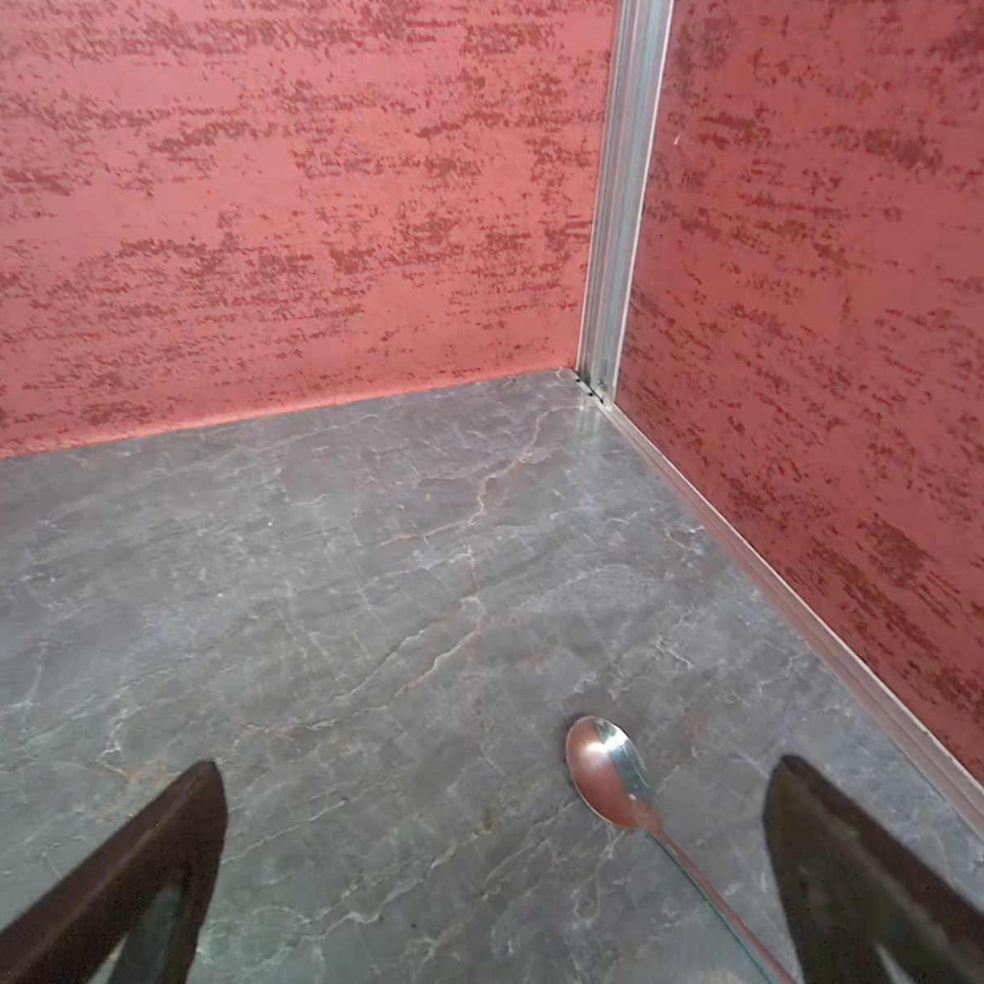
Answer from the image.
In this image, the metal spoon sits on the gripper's right.
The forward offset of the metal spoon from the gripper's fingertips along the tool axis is 4.3 in.
